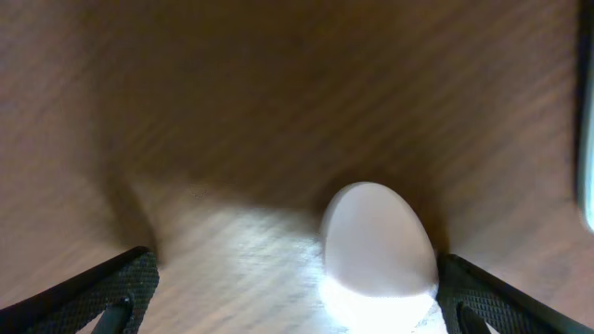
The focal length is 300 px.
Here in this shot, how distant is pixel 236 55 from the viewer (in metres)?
0.080

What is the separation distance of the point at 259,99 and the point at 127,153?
4.4 centimetres

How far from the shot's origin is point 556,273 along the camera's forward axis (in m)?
0.095

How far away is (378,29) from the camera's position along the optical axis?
7.6cm

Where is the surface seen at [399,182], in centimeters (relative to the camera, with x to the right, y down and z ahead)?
(3.1, 0.5, 8.8)

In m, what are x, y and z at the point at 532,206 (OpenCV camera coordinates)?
(0.071, 0.012, 0.089)

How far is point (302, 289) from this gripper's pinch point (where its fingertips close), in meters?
0.011

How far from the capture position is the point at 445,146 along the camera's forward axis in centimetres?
8.4

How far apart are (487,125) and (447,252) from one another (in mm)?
41

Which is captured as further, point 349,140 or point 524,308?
point 349,140

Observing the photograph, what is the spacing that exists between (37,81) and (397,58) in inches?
3.95

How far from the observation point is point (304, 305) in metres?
0.104

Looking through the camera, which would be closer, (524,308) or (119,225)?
(524,308)

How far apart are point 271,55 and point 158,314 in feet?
0.324

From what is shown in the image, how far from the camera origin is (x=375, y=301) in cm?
9.2

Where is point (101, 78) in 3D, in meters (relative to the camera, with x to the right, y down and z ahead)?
(-0.054, -0.024, 0.084)

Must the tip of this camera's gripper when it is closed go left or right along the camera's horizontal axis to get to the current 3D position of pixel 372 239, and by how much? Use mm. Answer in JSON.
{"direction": "right", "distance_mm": 23}

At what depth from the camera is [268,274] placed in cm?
10.1

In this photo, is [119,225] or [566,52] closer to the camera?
[566,52]

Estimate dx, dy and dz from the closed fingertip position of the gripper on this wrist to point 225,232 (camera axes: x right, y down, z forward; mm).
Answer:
(-22, -13, 2)

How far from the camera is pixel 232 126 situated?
8.6 centimetres

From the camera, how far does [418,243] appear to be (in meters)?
0.090

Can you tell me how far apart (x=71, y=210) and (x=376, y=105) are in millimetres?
101

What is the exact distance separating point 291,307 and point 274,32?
0.290ft

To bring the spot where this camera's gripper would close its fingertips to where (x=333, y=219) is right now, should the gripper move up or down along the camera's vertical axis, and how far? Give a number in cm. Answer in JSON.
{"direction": "up", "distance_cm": 1.9}
